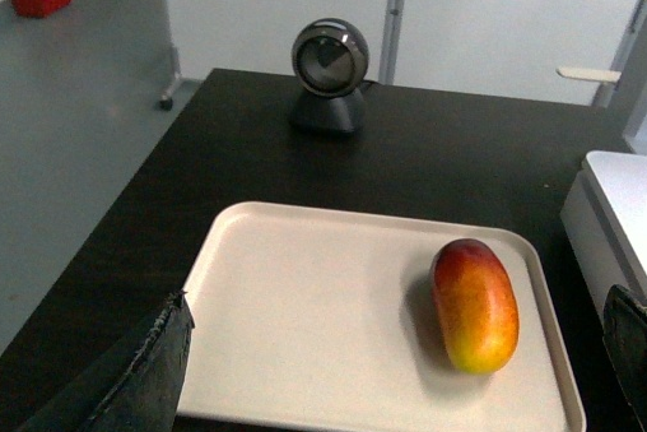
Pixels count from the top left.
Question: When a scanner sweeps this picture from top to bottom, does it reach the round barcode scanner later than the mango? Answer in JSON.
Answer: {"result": "no"}

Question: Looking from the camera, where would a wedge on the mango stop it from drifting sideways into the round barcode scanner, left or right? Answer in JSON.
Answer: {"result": "left"}

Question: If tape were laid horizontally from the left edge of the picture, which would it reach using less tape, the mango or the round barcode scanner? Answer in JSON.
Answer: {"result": "the round barcode scanner"}

